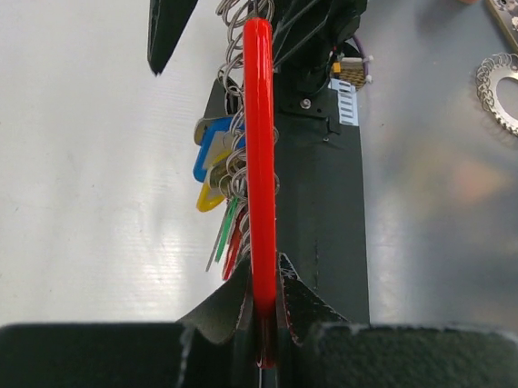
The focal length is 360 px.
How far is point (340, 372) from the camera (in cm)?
3.2
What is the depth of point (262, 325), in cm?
10.1
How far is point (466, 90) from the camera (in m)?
0.580
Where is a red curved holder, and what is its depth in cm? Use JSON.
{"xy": [259, 99], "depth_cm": 7.9}
